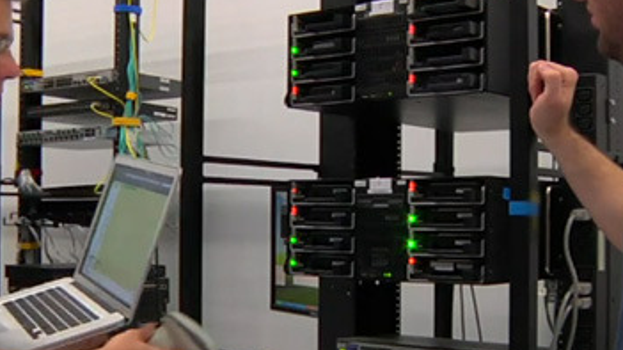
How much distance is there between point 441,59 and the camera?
1.87m

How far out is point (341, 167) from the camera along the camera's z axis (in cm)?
222

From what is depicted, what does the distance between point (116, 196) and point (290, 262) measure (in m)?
0.57

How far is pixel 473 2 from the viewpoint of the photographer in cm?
183

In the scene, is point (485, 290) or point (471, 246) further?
point (485, 290)

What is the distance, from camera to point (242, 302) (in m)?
3.35

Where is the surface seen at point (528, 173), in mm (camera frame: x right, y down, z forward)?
(405, -3, 1687)

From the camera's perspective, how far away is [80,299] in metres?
1.57

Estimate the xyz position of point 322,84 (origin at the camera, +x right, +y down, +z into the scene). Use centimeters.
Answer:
(2, -21, 204)

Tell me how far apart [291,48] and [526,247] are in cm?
75

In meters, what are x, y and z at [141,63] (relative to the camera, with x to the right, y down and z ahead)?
(-0.70, -0.46, 3.70)

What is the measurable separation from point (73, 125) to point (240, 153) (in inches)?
26.3

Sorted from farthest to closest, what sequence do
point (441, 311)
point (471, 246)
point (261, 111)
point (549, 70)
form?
point (261, 111) → point (441, 311) → point (471, 246) → point (549, 70)

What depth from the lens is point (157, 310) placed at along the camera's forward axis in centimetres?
271

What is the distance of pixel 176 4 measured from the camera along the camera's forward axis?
364 centimetres

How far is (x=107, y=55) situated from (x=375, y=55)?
2.15m

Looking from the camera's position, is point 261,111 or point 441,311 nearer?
point 441,311

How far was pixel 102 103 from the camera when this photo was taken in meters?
3.01

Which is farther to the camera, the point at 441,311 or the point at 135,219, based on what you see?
the point at 441,311

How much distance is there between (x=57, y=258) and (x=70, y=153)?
0.46 meters

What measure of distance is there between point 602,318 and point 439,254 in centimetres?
35

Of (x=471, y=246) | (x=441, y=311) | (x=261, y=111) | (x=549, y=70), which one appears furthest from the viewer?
(x=261, y=111)

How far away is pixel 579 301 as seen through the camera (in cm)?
180
